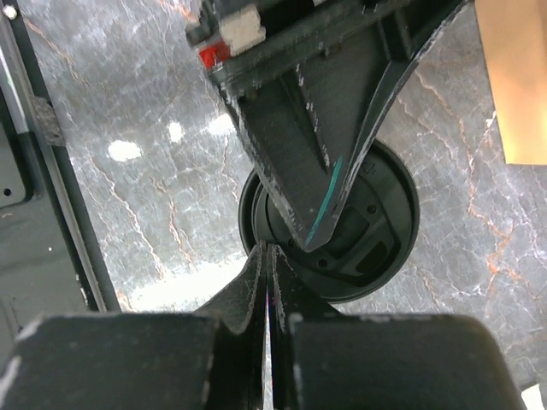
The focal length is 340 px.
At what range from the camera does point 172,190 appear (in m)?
0.261

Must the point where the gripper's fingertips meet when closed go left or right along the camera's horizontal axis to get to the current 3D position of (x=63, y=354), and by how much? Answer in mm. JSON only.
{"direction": "left", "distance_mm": 18}

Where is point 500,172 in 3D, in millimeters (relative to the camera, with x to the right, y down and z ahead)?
(171, -25, 248)

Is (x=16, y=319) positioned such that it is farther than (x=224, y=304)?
Yes

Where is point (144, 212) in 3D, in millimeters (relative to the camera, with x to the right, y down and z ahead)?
(-101, 5, 264)

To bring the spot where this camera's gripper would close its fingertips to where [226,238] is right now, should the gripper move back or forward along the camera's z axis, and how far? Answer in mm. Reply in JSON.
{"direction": "forward", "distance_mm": 115}

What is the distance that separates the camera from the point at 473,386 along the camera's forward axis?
30mm

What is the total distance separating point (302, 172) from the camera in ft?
0.420

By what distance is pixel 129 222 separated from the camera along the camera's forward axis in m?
0.266

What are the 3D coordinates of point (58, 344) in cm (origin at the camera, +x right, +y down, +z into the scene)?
(-2.1, 1.3, 3.2)

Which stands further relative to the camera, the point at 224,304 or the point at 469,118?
the point at 469,118

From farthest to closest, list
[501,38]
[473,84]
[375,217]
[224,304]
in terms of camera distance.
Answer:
[473,84], [501,38], [375,217], [224,304]

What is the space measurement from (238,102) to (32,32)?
0.250m

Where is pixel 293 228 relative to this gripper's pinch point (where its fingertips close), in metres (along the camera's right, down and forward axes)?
(0.011, -0.011, -0.009)

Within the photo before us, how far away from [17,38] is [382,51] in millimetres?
281

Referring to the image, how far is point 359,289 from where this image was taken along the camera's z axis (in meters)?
0.154

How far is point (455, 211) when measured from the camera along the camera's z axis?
0.253m

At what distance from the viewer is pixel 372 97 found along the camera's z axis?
121 millimetres

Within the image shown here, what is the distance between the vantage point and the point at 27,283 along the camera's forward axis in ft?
0.897

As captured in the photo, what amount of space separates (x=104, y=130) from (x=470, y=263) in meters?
0.302

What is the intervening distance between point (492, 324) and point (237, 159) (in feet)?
0.787

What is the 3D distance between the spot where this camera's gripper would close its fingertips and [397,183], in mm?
66

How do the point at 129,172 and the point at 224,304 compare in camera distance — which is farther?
the point at 129,172

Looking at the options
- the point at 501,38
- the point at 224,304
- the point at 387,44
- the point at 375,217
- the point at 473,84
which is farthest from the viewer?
the point at 473,84

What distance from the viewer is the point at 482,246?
10.06 inches

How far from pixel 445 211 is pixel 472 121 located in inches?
2.71
